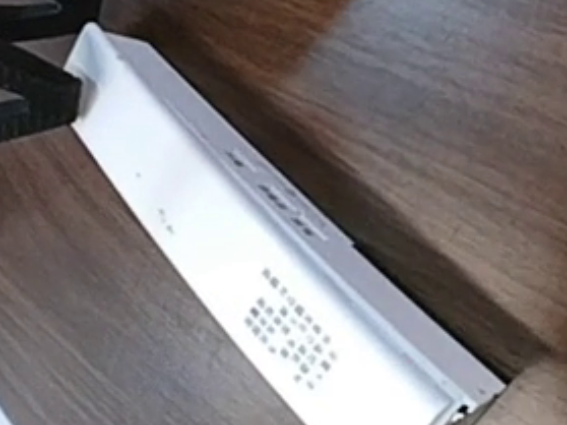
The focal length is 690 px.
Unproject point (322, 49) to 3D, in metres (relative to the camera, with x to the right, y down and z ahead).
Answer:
(0.010, -0.043, 0.178)

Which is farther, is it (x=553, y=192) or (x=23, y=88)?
(x=23, y=88)

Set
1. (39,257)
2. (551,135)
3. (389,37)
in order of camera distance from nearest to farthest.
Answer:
(551,135) < (389,37) < (39,257)

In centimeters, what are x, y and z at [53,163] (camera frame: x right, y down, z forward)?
(-8.7, -1.7, 25.3)

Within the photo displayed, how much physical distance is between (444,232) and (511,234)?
0.054 feet

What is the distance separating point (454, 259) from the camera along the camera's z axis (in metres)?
0.156

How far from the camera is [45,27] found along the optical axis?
219mm

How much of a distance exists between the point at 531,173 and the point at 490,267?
2.3 cm

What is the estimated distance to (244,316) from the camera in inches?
6.24

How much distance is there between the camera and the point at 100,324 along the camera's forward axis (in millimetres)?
236

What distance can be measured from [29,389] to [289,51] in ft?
0.587

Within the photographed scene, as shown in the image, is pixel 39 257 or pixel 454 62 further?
pixel 39 257

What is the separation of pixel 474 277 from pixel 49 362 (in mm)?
176

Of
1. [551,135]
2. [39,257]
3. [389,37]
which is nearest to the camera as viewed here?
[551,135]

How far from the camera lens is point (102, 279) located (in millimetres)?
234

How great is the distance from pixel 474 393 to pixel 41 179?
0.188m

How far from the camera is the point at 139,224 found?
222mm

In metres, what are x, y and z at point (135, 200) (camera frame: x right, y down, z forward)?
(-0.040, -0.003, 0.184)

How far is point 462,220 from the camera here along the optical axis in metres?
0.154

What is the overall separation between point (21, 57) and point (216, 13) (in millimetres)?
60

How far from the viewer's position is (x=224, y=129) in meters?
0.189

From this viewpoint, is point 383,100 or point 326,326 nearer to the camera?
point 326,326

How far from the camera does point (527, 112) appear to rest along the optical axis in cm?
14.4
